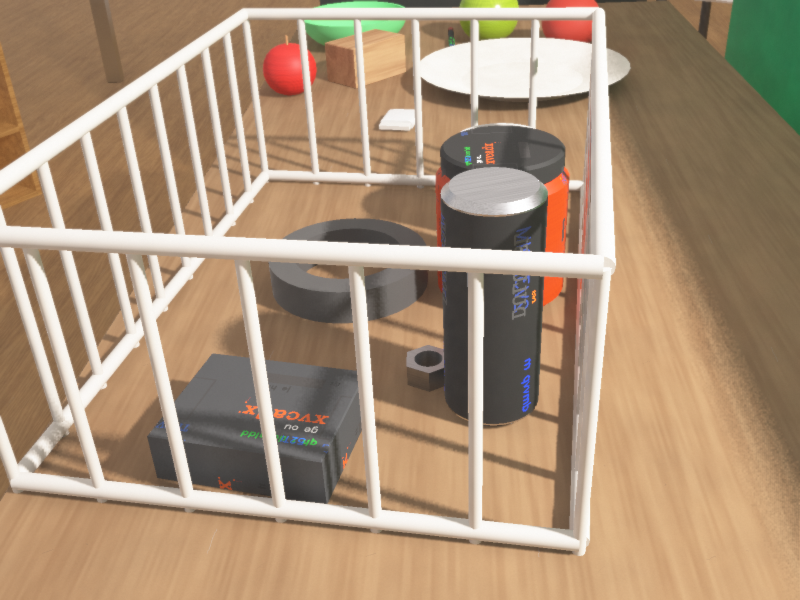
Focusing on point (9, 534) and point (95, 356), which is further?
point (95, 356)

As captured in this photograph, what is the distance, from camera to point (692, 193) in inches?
28.74

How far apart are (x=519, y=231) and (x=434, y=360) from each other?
0.13m

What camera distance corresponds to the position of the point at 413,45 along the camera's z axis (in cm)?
70.1

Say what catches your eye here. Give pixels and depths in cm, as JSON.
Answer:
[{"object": "box", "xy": [235, 434], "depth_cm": 43.6}, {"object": "plate", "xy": [513, 68], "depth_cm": 105.2}]

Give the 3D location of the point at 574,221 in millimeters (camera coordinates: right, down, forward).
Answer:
(139, -63, 694)

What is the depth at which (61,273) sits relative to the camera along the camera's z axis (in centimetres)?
202.2

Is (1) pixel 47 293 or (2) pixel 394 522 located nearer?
(1) pixel 47 293

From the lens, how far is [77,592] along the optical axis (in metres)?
0.39

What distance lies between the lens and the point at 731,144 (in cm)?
82.1

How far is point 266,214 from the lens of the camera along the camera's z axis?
731mm

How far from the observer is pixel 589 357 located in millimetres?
343

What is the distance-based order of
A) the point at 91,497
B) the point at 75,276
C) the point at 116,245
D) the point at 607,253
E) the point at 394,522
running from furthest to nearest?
the point at 75,276 → the point at 91,497 → the point at 394,522 → the point at 116,245 → the point at 607,253

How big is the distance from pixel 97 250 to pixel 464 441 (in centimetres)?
21.7

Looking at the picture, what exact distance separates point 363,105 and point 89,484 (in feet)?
1.35

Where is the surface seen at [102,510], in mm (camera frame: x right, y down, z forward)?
(-149, 105, 436)

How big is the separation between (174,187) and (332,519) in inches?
11.43

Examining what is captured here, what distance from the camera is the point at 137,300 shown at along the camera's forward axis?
370 millimetres
